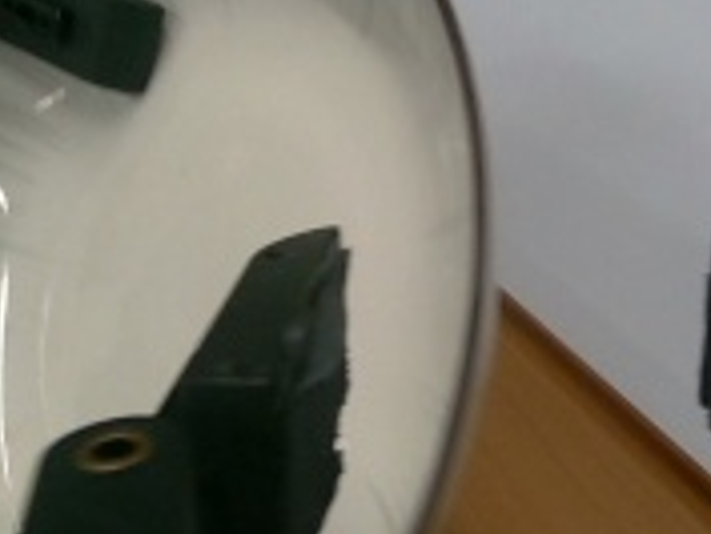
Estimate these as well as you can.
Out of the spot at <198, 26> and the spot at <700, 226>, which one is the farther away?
The spot at <700, 226>
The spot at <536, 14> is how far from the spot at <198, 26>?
About 29.2 cm
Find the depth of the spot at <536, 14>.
About 46.1 cm
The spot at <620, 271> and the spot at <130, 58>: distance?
About 20.5 cm
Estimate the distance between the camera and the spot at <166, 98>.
About 22.0 cm
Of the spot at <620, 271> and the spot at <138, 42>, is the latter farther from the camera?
No
